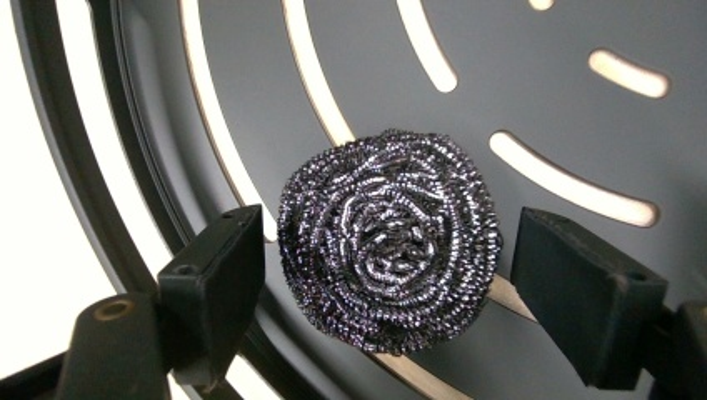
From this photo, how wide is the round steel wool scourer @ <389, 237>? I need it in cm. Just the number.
5.7
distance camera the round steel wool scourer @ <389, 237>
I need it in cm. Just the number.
9.9
